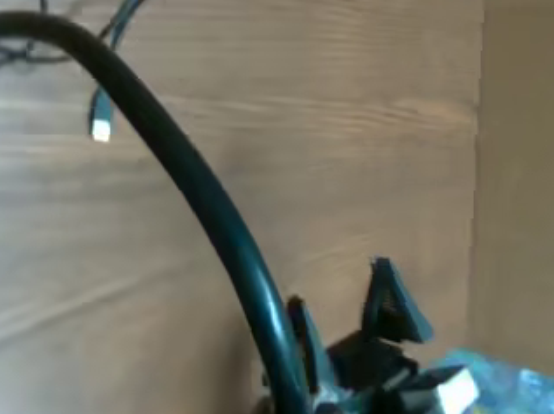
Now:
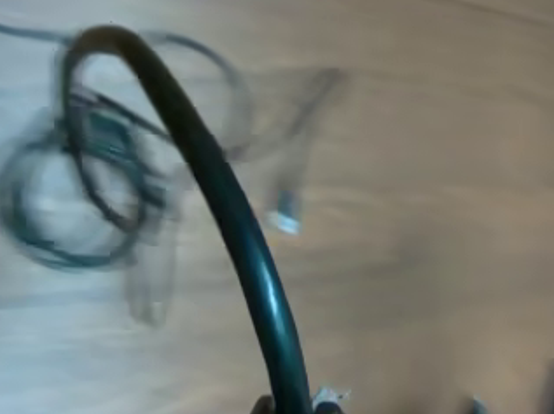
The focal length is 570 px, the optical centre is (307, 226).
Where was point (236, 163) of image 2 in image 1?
[36, 61]
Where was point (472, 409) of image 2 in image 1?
[292, 305]
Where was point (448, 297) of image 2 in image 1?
[278, 205]
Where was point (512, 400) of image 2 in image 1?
[342, 300]
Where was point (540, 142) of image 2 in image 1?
[366, 52]
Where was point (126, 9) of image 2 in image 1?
out of view
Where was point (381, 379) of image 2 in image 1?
[213, 288]
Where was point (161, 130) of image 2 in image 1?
out of view
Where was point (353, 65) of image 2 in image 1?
out of view
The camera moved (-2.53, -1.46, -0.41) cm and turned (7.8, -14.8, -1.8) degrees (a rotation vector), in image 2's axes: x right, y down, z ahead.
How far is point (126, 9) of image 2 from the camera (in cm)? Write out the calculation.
Match in image 1: out of view, so can't triangulate
Depth by eye ≈ 43.6 cm
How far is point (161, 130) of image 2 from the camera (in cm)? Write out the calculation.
Match in image 1: out of view, so can't triangulate
Depth by eye ≈ 45.4 cm
